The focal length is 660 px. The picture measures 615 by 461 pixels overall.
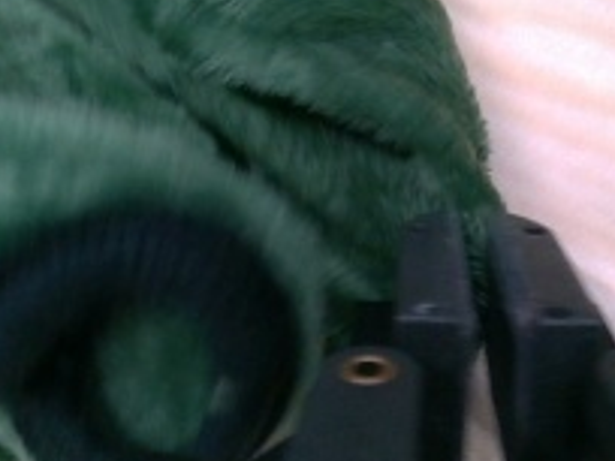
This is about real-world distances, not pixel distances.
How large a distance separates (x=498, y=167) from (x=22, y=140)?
9.5cm

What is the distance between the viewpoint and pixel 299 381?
0.084m

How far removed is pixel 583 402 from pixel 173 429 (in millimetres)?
48

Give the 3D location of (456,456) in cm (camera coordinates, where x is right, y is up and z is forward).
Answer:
(1.7, -2.6, 7.3)

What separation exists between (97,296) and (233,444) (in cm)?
2.4

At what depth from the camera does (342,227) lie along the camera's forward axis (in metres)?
0.098

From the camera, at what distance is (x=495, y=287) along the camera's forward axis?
8.4 centimetres

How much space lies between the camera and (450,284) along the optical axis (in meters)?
0.078

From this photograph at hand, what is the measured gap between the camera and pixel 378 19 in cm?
10.8

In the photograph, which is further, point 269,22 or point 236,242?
point 269,22

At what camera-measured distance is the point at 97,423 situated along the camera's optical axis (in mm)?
81

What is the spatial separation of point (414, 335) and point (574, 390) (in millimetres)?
19

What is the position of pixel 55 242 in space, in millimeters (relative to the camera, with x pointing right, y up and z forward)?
(-26, -1, 72)

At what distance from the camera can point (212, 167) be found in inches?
3.07

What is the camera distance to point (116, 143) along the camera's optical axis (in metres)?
0.075

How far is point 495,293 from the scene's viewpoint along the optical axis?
8.3 cm

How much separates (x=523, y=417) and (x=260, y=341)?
3.1 centimetres

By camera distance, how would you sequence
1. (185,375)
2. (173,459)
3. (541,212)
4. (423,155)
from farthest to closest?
(541,212)
(423,155)
(185,375)
(173,459)

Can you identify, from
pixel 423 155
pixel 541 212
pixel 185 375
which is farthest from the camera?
pixel 541 212

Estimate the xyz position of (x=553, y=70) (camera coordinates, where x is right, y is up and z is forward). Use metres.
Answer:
(0.059, 0.039, 0.151)

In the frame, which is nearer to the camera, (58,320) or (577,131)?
(58,320)

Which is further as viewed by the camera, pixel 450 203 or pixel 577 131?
pixel 577 131

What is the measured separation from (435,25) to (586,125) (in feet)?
0.160
